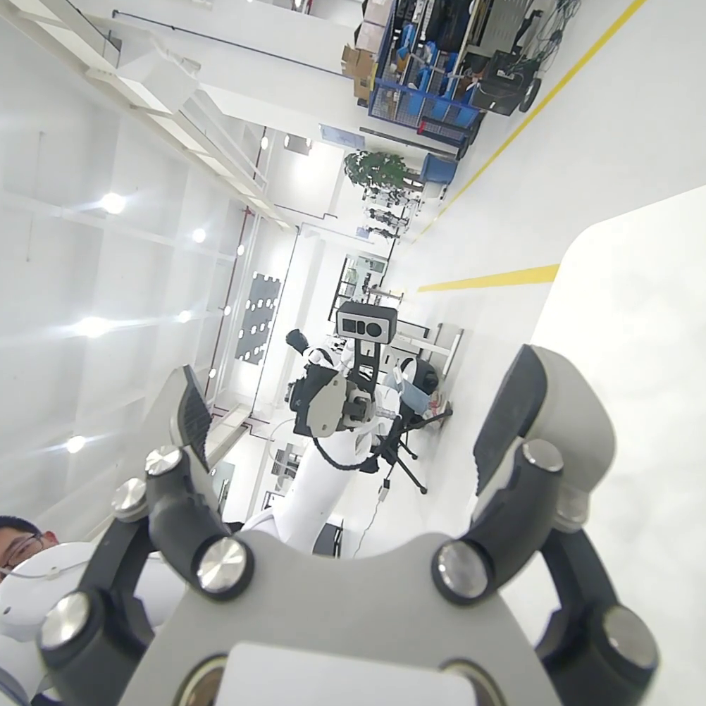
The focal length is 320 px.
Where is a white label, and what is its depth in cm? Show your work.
Location: (276, 692)
Opposite edges: (219, 691), (473, 691)
Apparent size = 473 − 219 = 254 px
Actual size ≈ 3.7 cm
Distance = focal length × actual size ÷ apparent size = 320 × 3.7 ÷ 254 = 4.7 cm
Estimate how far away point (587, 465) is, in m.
0.07
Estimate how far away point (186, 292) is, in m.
6.96
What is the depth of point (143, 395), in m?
6.35
